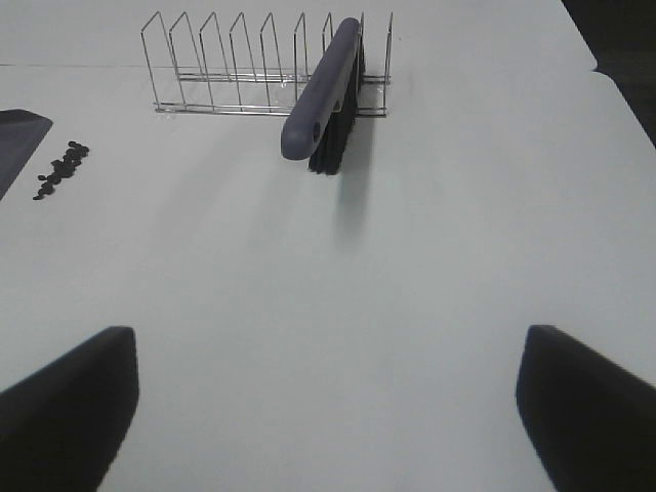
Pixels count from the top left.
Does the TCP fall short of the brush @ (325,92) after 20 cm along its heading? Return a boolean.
True
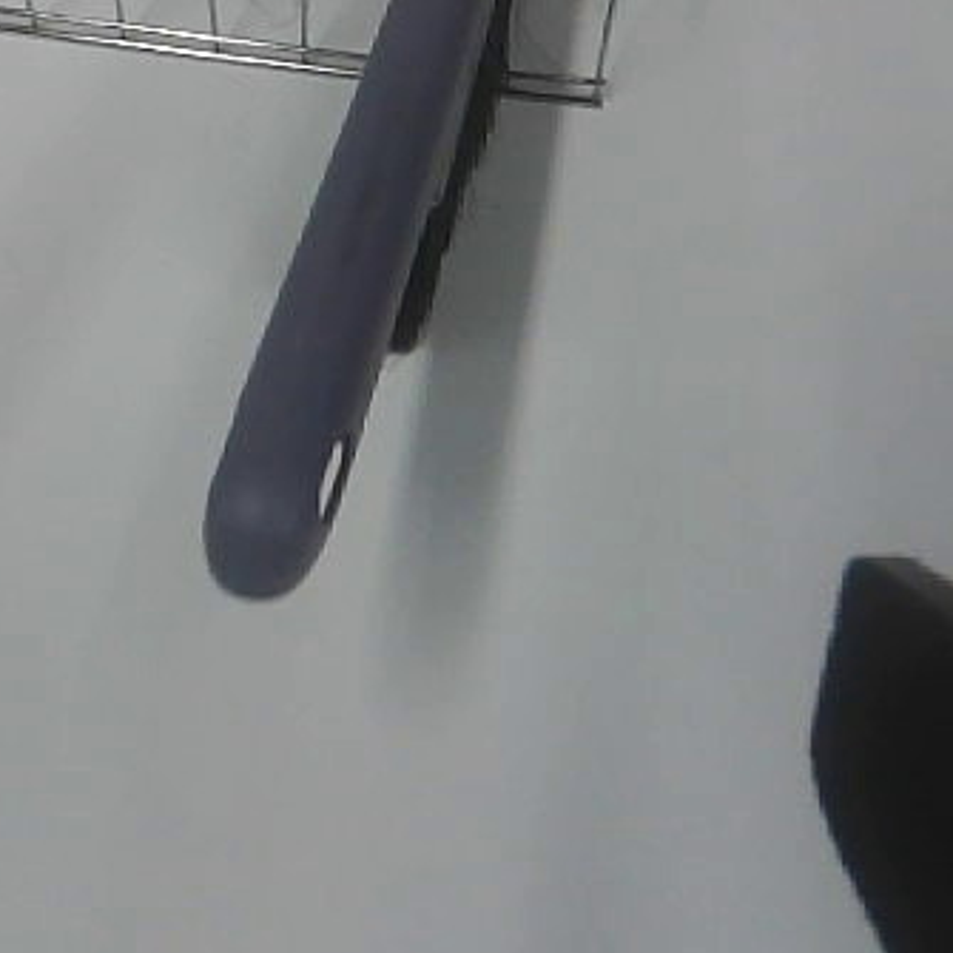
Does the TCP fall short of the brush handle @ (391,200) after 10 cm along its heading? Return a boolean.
True
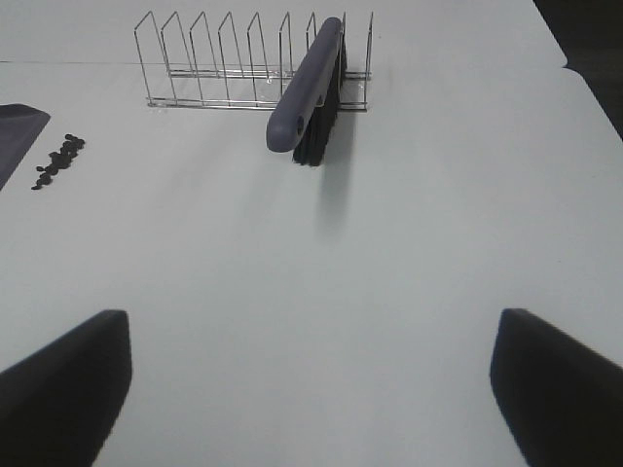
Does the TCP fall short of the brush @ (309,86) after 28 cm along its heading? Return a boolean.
True
